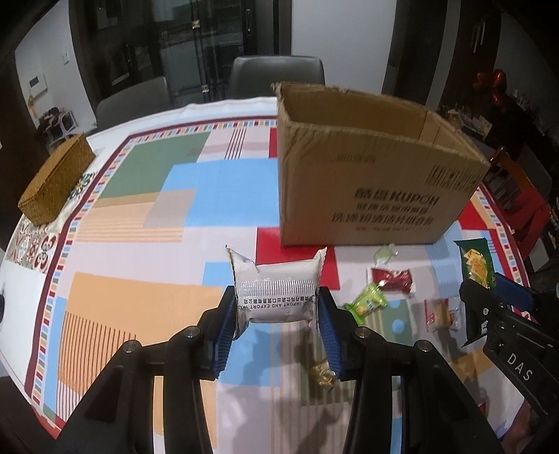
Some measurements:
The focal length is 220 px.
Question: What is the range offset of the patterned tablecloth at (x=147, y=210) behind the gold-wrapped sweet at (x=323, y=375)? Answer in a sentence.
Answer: The gap is 12.8 centimeters.

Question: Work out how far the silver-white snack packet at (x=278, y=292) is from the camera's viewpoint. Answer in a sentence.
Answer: Its depth is about 10.0 centimeters.

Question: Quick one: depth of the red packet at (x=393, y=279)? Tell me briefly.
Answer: 21.6 centimeters or so.

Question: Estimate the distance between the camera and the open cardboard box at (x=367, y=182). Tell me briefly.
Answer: Somewhere near 17.1 centimeters.

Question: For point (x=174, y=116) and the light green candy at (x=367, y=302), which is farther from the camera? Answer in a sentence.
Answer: Point (x=174, y=116) is further away.

